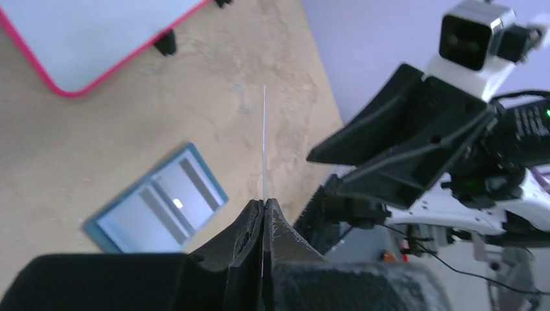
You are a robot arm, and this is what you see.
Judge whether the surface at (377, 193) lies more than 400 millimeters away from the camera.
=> no
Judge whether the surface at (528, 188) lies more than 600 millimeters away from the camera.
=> no
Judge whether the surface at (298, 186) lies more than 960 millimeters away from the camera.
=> no
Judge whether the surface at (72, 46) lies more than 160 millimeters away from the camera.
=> yes
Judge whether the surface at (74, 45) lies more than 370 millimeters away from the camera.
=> no
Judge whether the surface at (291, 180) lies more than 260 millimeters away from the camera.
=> yes
